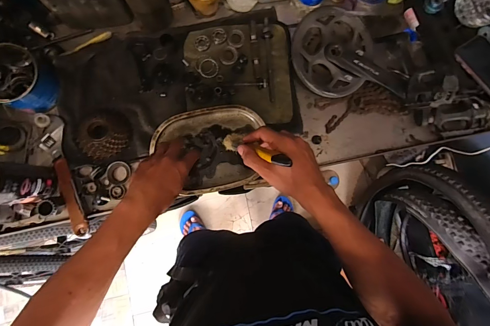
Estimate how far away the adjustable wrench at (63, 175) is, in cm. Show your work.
Edge pixels: (46, 115), (76, 235)
True size parallel to the image plane ≈ 22.8 cm
Size in the image = √((76 − 46)² + (235 − 115)²) = 124 px
Focal length ≈ 300 px
Depth = focal length × true size ÷ size in the image = 300 × 22.8 ÷ 124 = 55.2 cm
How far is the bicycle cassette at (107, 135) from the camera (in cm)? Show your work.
Edge pixels: (76, 135), (131, 135)
True size parallel to the image plane ≈ 10.3 cm
Size in the image = 131 − 76 = 55 px
Depth = focal length × true size ÷ size in the image = 300 × 10.3 ÷ 55 = 56.2 cm
